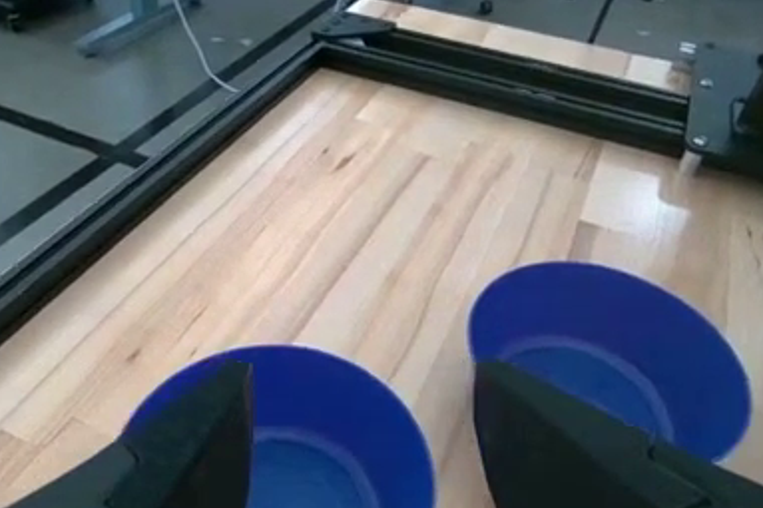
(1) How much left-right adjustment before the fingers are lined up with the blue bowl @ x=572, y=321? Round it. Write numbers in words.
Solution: Right thirteen centimetres.
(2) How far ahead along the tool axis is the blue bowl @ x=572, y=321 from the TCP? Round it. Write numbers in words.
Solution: Twenty-one centimetres.
